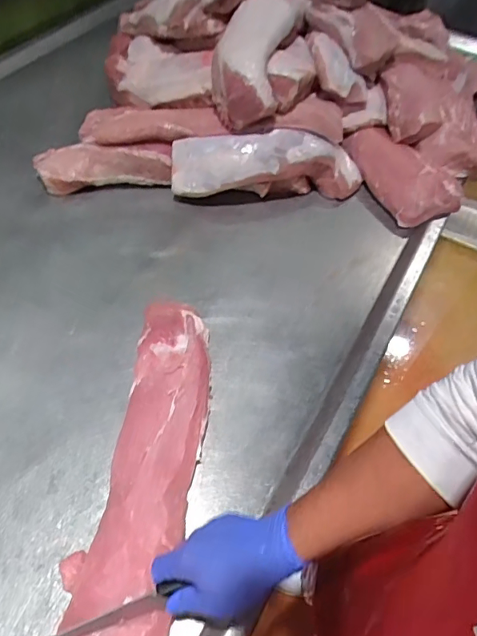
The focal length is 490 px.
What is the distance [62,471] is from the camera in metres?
0.65

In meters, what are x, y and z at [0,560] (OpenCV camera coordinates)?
(-0.286, 0.291, 0.586)

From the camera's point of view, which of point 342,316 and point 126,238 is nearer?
point 342,316

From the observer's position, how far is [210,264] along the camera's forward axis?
88.1 centimetres

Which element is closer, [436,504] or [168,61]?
[436,504]

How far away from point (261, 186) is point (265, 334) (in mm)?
326

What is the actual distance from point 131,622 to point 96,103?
3.481 ft

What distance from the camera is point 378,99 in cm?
98.6

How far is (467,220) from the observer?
1900mm

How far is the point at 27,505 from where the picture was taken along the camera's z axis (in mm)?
626

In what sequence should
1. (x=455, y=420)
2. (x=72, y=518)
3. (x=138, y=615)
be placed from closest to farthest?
(x=455, y=420), (x=138, y=615), (x=72, y=518)

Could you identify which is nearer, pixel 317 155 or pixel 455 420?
pixel 455 420

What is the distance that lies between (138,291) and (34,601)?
46.8 centimetres

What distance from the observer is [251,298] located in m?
0.83

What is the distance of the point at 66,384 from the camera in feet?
2.35

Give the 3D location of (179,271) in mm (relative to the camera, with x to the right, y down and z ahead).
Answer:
(-105, -82, 869)

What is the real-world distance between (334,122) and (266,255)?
0.32 metres

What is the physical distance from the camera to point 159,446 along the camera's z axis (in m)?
0.63

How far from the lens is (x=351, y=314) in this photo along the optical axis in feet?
2.69

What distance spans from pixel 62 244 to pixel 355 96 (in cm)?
63.6

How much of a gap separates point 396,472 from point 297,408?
0.30 meters

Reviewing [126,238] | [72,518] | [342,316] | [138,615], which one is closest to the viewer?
[138,615]

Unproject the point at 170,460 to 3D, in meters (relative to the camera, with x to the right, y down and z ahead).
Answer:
(-0.087, 0.182, 0.625)
